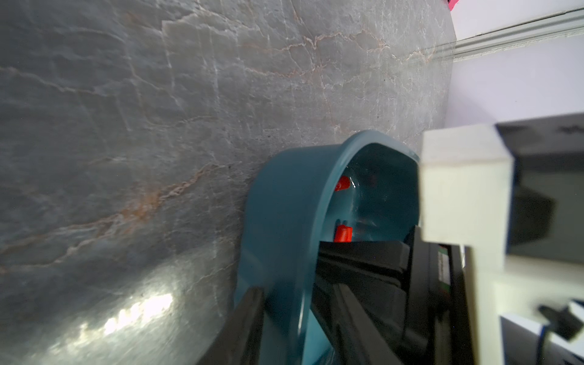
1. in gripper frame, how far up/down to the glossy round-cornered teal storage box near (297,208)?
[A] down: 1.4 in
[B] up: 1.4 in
[B] up: 1.4 in
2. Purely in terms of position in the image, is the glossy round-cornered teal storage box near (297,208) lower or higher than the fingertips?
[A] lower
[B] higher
[B] higher
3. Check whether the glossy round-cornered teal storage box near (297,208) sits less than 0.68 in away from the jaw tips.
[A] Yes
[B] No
[B] No
